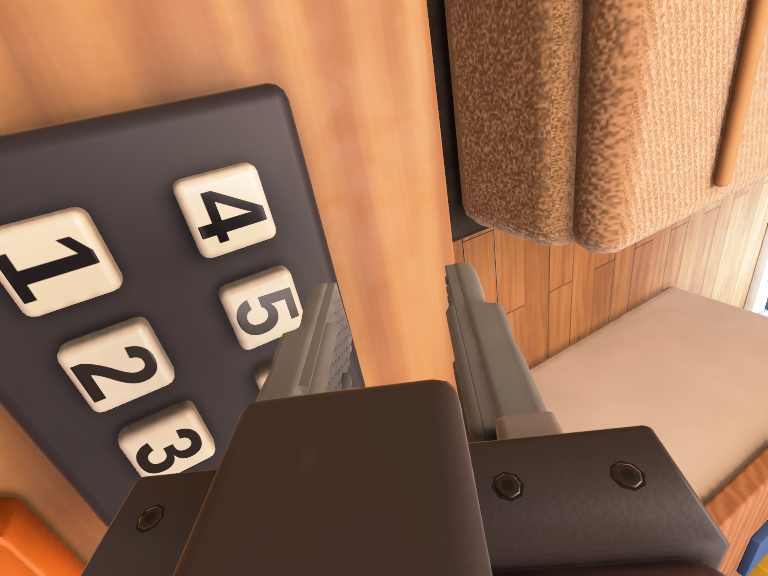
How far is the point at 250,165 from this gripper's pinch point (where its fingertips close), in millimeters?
84

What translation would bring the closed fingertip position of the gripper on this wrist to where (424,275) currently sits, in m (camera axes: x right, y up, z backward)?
(0.024, 0.015, -0.128)

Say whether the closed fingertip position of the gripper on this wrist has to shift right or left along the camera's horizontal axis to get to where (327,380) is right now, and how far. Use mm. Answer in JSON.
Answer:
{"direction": "left", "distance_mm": 22}

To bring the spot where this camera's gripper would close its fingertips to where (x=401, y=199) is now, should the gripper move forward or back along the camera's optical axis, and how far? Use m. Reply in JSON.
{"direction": "forward", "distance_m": 0.097}

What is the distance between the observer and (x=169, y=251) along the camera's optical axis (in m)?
0.17

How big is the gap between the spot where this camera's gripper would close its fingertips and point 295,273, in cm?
6.9

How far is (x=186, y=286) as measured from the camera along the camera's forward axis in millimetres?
181

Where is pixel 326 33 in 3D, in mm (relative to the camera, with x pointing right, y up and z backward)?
(-29, 129, -202)

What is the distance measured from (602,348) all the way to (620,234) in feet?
3.94

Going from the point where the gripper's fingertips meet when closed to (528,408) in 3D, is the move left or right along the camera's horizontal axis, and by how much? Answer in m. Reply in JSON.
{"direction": "right", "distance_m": 0.026}

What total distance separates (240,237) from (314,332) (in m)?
0.07

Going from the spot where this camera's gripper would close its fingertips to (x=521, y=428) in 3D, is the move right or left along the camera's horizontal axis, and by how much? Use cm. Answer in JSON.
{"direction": "right", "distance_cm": 2.3}

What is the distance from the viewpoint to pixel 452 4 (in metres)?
0.74

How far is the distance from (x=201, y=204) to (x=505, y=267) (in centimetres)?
134.6

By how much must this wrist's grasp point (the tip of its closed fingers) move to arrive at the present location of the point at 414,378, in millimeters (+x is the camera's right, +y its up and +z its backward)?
(20, -66, -159)

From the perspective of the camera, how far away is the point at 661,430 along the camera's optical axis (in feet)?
4.33

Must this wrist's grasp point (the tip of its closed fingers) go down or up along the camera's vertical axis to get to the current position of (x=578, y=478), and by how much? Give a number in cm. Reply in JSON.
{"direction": "down", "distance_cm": 2.3}

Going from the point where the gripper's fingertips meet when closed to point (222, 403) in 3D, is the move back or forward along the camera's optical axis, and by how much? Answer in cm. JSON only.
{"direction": "forward", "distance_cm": 5.1}

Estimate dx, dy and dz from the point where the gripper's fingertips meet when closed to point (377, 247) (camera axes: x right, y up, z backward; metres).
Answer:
(-0.009, 0.032, -0.101)

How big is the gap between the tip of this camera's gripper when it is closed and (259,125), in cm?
9.7
